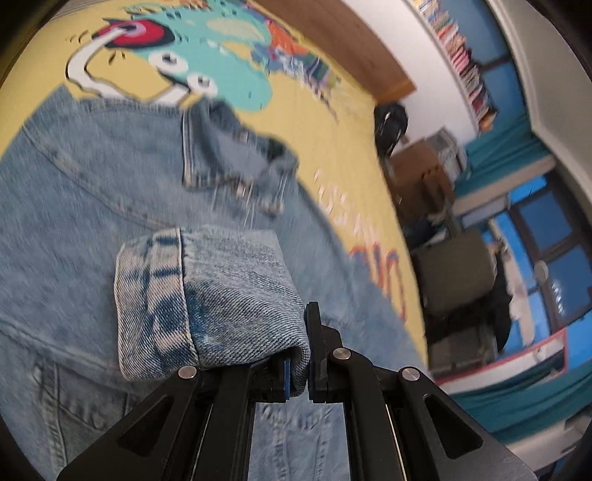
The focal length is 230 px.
Taking pixel (114, 174) as the closer one, how much farther is pixel (344, 121)?
a: 767 mm b: 1264 mm c: 466 mm d: 2081 mm
Answer: a
Compared with pixel (471, 193), is pixel (241, 80) farther from the camera?
a: Yes b: No
Answer: b
Length of the straight line joining pixel (344, 121) and pixel (471, 193)?
a: 1589 mm b: 974 mm
Answer: a
Let me know the depth of pixel (204, 340).
a: 36 mm b: 156 mm c: 74 mm d: 325 mm
Answer: c
Estimate the distance between the camera and pixel (365, 140).
a: 1864 mm b: 369 mm c: 1087 mm d: 633 mm
Answer: c
Quick check: how far is pixel (114, 174) from pixel (295, 372)?
a: 132 mm b: 215 mm
Answer: b
Pixel (295, 372) — depth?
a: 37 mm b: 162 mm c: 78 mm
Answer: c
